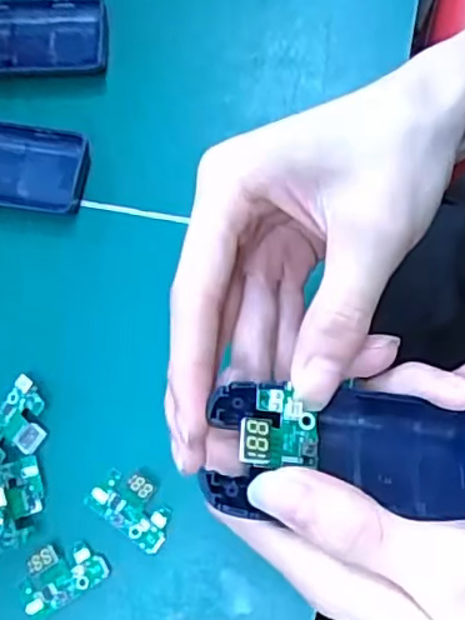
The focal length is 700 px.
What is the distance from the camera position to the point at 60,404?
34.1 centimetres

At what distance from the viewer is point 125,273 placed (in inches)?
14.14

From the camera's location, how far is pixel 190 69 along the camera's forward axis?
0.388m

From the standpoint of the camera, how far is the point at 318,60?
0.382 meters

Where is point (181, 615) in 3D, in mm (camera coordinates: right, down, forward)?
(-22, 136, 317)

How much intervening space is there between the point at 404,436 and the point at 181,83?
0.240 metres

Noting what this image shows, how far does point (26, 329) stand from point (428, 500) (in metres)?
0.211

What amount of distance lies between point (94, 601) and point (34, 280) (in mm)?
154

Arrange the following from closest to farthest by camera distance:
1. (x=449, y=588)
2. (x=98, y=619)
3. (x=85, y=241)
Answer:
1. (x=449, y=588)
2. (x=98, y=619)
3. (x=85, y=241)

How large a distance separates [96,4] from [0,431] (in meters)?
0.228

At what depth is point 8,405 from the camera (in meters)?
0.336

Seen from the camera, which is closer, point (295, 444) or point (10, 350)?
point (295, 444)

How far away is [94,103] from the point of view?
1.255 feet

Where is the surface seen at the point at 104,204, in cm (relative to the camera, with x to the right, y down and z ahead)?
(-6.6, -5.4, 36.5)

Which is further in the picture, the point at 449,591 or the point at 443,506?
the point at 443,506

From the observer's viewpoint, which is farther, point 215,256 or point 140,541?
point 140,541

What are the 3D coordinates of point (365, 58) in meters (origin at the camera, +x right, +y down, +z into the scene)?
(0.073, -0.138, 0.381)

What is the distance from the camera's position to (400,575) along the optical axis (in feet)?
0.633

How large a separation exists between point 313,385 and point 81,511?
160 millimetres

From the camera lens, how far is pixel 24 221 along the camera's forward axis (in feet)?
1.186

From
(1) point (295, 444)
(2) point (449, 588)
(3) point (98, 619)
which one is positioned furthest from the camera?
(3) point (98, 619)

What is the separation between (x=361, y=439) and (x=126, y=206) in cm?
19.1

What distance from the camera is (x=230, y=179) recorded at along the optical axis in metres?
0.220
